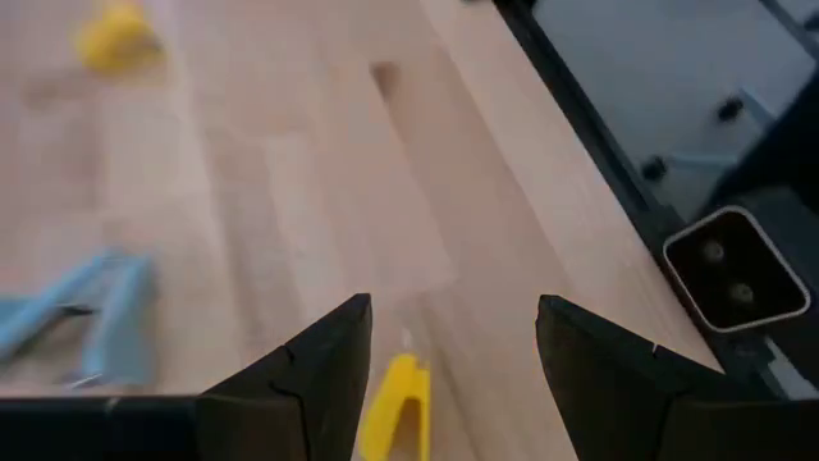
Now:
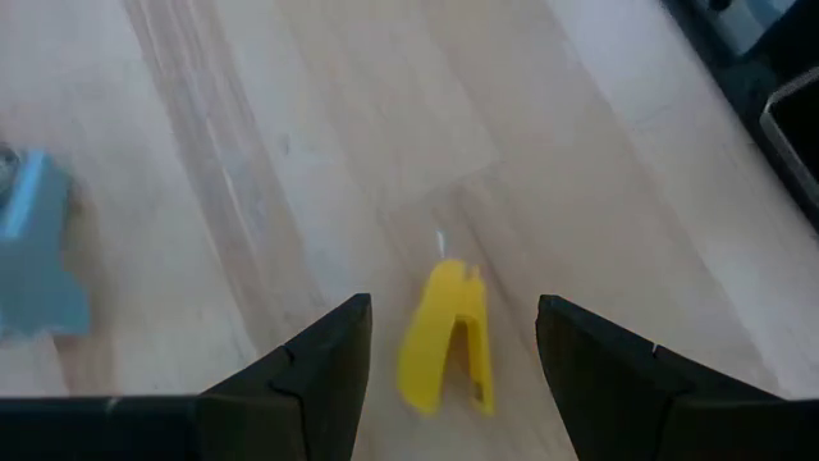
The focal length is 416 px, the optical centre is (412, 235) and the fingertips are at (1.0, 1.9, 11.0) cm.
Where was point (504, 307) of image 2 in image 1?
[451, 399]
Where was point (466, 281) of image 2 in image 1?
[418, 369]
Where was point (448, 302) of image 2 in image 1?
[402, 385]
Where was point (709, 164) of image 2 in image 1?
[622, 285]
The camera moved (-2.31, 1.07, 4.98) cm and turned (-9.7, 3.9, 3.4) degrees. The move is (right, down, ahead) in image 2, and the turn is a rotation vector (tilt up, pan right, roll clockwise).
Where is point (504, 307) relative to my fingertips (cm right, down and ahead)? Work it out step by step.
In image 1: (451, 399)
Lens distortion: small
Without the rotation = (451, 399) rotated by (9.7, -3.9, -3.4) degrees = (428, 320)
Disparity in x = 428 - 504 = -76 px
Pixels from centre = 428 - 412 = 16 px
Depth = (focal length · move right - pixels from centre · move ahead) / disparity = (416 · (-2.31) - 16 · 4.98) / (-76) = (-960.96 - 79.68) / (-76) = -1040.64 / (-76) = 13.7 cm
Right of the camera = (x - centre x) · depth / focal length = (504 - 412) · 13.7 / 416 = 3.0 cm
Down from the camera = (y - centre y) · depth / focal length = (307 - 235) · 13.7 / 416 = 2.4 cm
Offset = (right, down, depth) - fingertips = (3.0, 2.4, 13.7) - (1.0, 1.9, 11.0) = (2.0, 0.5, 2.7) cm
Between the fingers? no
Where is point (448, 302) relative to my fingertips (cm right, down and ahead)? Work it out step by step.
In image 1: (402, 385)
Lens distortion: small
Without the rotation = (402, 385) rotated by (9.7, -3.9, -3.4) degrees = (381, 311)
Disparity in x = 381 - 448 = -67 px
Pixels from centre = 381 - 412 = -31 px
Depth = (focal length · move right - pixels from centre · move ahead) / disparity = (416 · (-2.31) - (-31) · 4.98) / (-67) = (-960.96 - (-154.38)) / (-67) = -806.58 / (-67) = 12.0 cm
Right of the camera = (x - centre x) · depth / focal length = (448 - 412) · 12.0 / 416 = 1.0 cm
Down from the camera = (y - centre y) · depth / focal length = (302 - 235) · 12.0 / 416 = 1.9 cm
Offset = (right, down, depth) - fingertips = (1.0, 1.9, 12.0) - (1.0, 1.9, 11.0) = (0.0, 0.0, 1.0) cm
Between the fingers? maybe
